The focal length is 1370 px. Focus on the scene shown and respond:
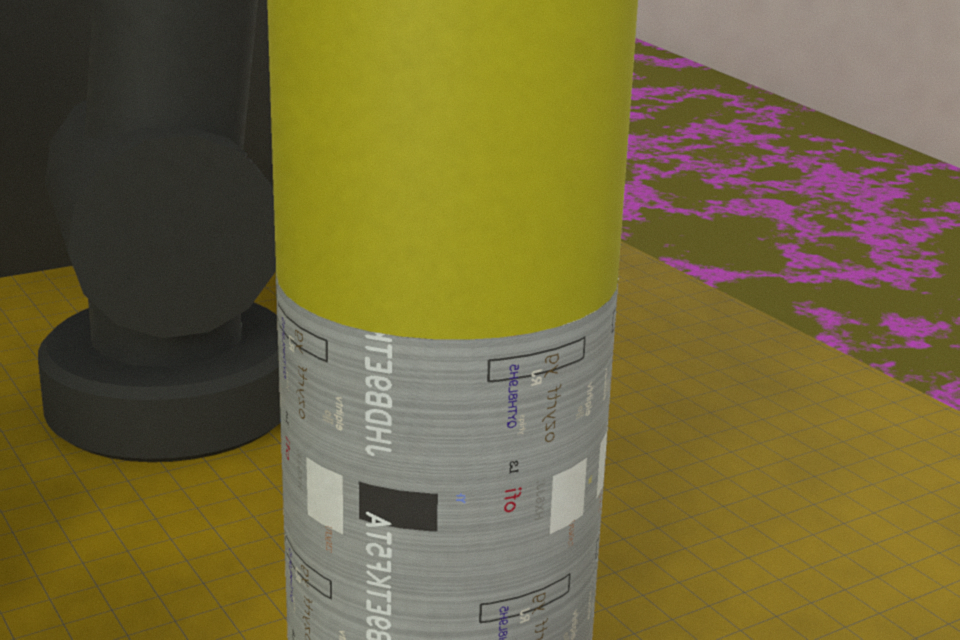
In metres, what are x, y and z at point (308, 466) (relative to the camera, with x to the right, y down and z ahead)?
(-0.043, 0.037, 0.346)

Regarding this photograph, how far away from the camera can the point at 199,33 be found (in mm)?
529

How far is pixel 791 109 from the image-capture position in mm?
4089

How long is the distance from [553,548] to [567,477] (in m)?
0.020

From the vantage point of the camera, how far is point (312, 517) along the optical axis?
351mm

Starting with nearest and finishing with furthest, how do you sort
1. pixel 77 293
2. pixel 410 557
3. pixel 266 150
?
1. pixel 410 557
2. pixel 77 293
3. pixel 266 150

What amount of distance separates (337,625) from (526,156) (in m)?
0.136

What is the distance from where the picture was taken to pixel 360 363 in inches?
12.70

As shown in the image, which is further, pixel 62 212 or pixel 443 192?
pixel 62 212

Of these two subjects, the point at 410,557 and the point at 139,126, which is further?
the point at 139,126

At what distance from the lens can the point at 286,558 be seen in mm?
377

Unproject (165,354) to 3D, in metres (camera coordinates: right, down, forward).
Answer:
(-0.132, 0.014, 0.574)

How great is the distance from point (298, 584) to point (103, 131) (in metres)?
0.250

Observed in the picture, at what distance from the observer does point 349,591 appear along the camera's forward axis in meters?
0.350

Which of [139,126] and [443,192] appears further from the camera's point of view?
[139,126]

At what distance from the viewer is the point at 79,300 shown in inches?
28.72

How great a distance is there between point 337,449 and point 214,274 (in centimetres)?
23.5

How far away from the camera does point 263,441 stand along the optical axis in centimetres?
59.1

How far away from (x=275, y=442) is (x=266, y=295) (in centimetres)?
16.8

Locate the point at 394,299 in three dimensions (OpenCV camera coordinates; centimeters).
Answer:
(-2.0, -0.5, 31.3)

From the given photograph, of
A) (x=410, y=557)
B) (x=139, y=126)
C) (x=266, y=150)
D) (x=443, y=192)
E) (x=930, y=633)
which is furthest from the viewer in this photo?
(x=266, y=150)

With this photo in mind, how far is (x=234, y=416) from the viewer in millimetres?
574
